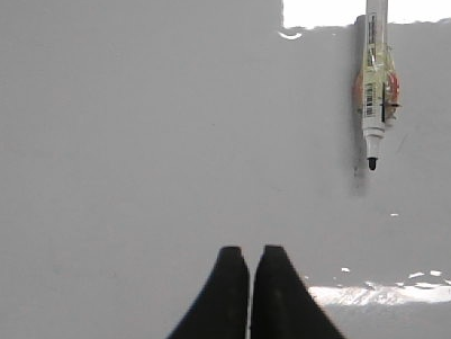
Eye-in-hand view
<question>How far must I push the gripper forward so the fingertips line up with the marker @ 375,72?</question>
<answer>roughly 25.6 cm</answer>
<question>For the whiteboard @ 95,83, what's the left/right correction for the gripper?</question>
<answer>left by 10.5 cm</answer>
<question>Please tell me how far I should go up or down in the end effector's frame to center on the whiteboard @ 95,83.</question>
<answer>down by 3.4 cm</answer>
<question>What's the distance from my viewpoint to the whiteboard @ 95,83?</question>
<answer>roughly 38.6 cm</answer>
